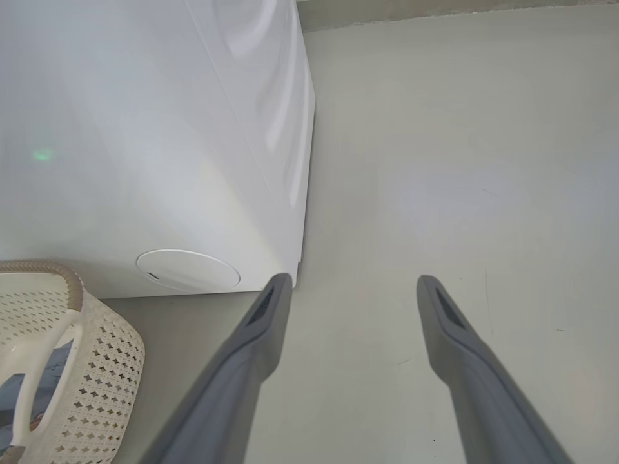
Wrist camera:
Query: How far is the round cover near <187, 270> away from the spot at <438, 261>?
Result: roughly 0.303 m
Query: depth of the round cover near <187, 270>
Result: roughly 0.368 m
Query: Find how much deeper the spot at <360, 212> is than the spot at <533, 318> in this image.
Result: roughly 0.136 m
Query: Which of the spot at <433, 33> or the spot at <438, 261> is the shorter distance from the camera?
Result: the spot at <438, 261>
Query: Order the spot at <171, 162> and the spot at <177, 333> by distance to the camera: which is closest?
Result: the spot at <171, 162>
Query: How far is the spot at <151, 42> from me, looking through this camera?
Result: roughly 0.159 m
